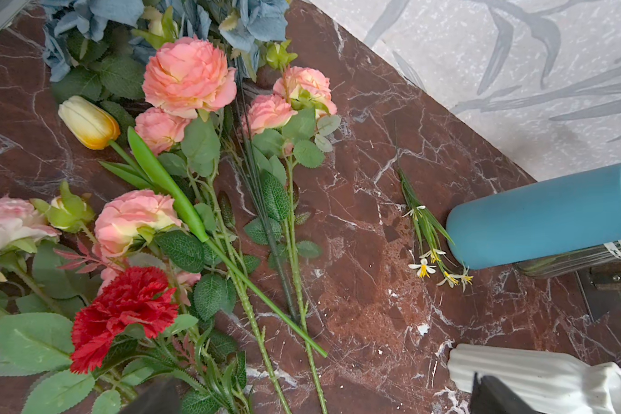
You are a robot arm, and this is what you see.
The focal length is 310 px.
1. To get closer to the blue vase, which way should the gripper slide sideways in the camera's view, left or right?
right
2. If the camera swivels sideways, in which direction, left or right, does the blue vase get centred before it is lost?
right
